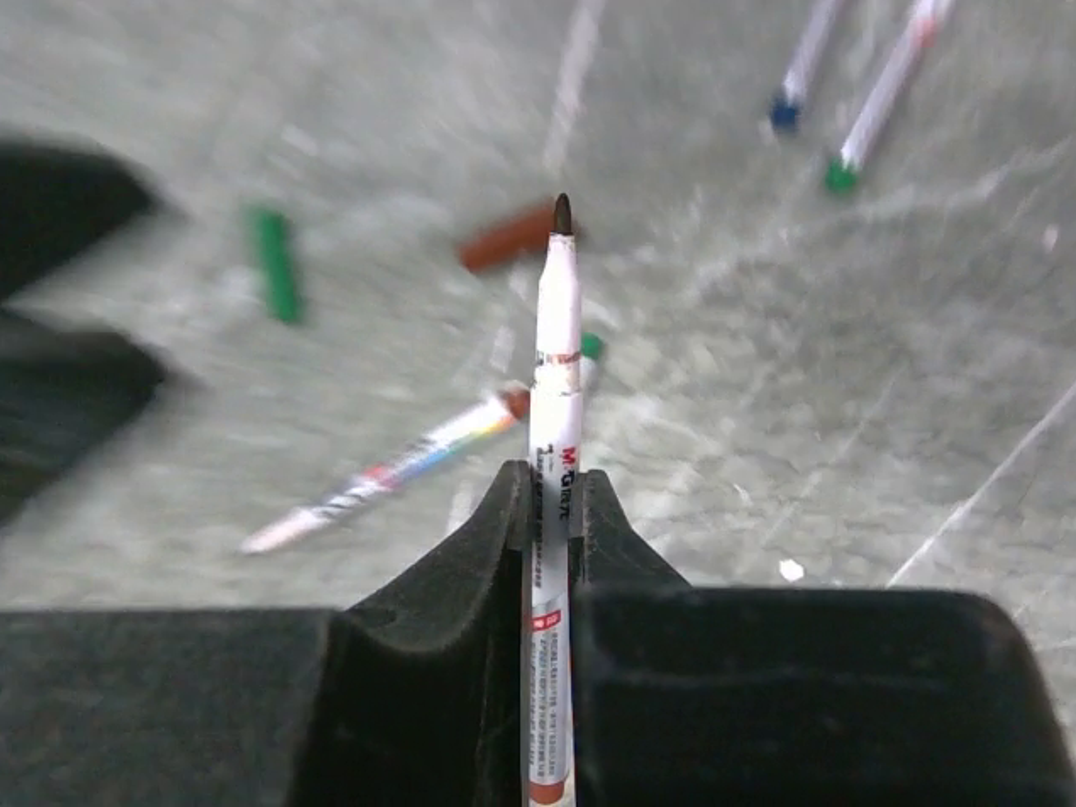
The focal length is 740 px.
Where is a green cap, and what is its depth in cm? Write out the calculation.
Location: (270, 263)
Opposite edges: (266, 207), (288, 324)
Apparent span = sqrt((288 - 266)^2 + (324 - 207)^2) = 119 px
Real span ≈ 4.5 cm
Depth = focal length * real span / apparent span = 740 * 4.5 / 119 = 28.0 cm
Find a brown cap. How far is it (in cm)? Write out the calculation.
Location: (512, 239)
Opposite edges: (459, 259), (555, 220)
Apparent span = sqrt((555 - 459)^2 + (259 - 220)^2) = 104 px
Real span ≈ 3.6 cm
Depth = focal length * real span / apparent span = 740 * 3.6 / 104 = 25.6 cm
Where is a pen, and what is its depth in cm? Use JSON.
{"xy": [554, 356], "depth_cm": 13.9}
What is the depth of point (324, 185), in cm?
27.8
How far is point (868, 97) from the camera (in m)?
0.233
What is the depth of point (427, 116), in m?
0.268
